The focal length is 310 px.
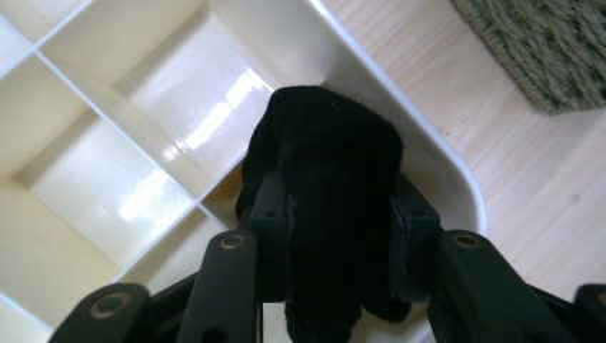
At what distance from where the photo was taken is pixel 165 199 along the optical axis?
5.51 inches

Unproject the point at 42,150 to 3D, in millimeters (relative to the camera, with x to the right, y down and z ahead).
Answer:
(-110, -8, 130)

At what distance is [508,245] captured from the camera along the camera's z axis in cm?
17.1

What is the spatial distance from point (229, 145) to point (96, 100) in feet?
0.185

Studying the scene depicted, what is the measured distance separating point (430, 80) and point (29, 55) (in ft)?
0.529

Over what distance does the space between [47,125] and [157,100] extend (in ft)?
0.135

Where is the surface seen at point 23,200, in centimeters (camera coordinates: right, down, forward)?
(-11.5, 1.2, 12.7)

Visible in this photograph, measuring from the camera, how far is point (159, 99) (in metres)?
0.137

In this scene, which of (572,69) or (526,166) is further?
(526,166)

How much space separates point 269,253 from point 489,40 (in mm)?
157

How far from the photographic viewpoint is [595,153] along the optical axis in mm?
177

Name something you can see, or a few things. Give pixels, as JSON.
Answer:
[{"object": "rolled black sock", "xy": [322, 186]}]

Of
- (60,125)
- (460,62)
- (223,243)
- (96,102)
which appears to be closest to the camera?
(223,243)

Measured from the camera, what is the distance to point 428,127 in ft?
0.253

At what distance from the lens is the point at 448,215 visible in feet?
0.261

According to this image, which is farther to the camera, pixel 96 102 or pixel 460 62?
pixel 460 62

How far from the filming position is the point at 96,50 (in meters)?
0.107

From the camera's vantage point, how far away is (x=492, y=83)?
6.46 inches
